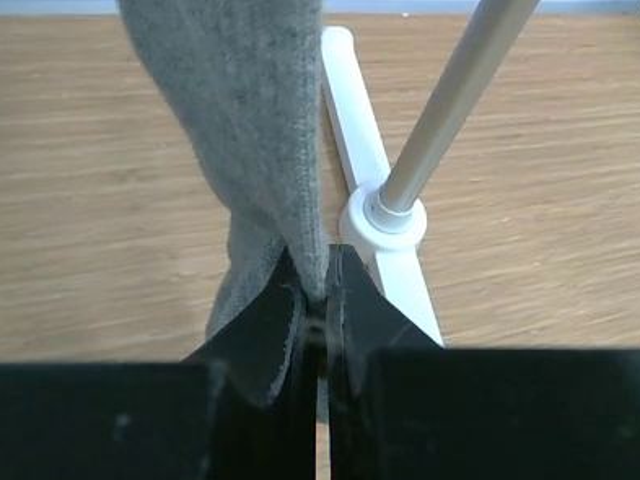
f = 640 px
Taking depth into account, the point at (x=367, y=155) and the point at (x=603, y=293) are 20.8 cm apart.
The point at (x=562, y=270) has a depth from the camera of 48.4 cm.
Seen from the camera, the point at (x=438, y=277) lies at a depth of 45.4 cm.
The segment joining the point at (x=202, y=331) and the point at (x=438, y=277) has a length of 16.8 cm.
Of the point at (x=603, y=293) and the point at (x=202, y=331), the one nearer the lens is the point at (x=202, y=331).
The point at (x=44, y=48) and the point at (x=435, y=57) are 33.4 cm apart.
